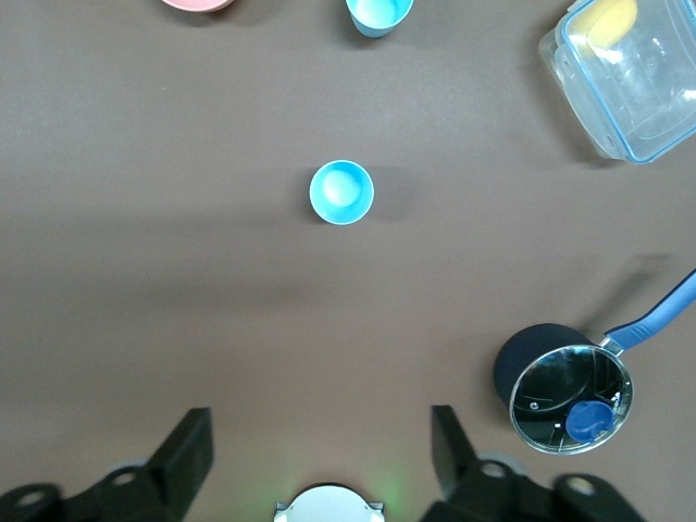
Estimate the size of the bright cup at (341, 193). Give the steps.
Physical span ≈ 8.4 cm
Edges: (341, 160), (341, 224)
Span in pixels = 224 - 160 = 64 px
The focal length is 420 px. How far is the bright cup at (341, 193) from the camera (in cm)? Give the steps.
Depth = focal length · physical span / span in pixels = 420 · 8.4 / 64 = 55.1 cm
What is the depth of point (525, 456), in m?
0.700
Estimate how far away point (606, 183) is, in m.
0.582
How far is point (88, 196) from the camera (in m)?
0.584
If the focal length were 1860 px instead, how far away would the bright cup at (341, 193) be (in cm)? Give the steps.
Depth = focal length · physical span / span in pixels = 1860 · 8.4 / 64 = 244.1 cm
